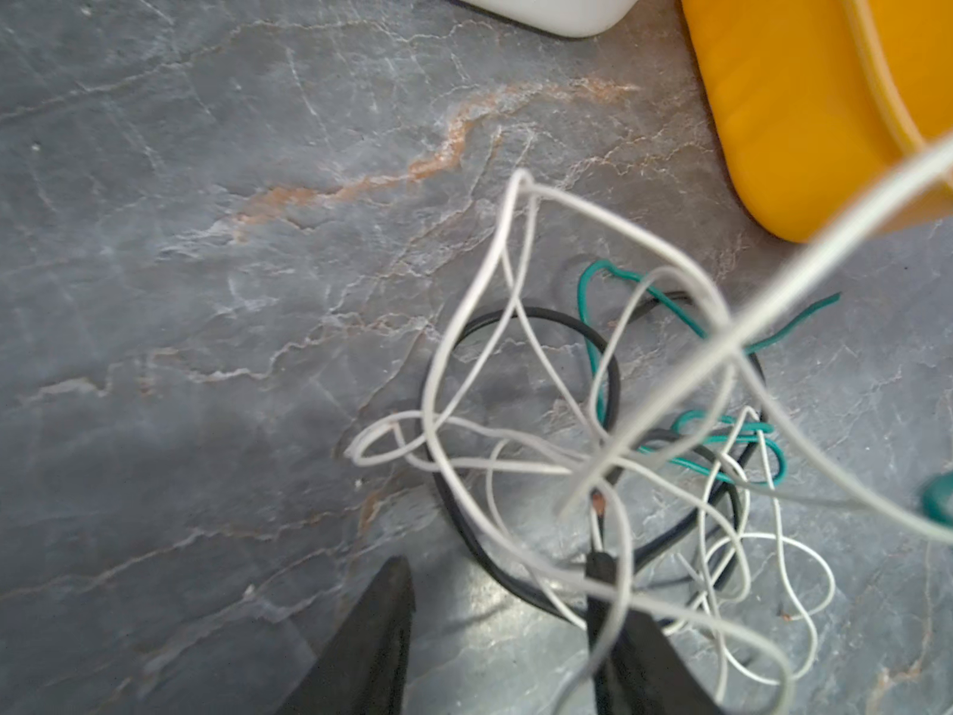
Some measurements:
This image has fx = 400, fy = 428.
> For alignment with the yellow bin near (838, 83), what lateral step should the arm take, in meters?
0.125 m to the right.
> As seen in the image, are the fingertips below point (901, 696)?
No.
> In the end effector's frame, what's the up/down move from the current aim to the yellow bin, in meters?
0.104 m up.
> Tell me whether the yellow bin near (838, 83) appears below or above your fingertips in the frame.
Above.
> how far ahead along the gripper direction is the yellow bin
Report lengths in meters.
0.104 m.
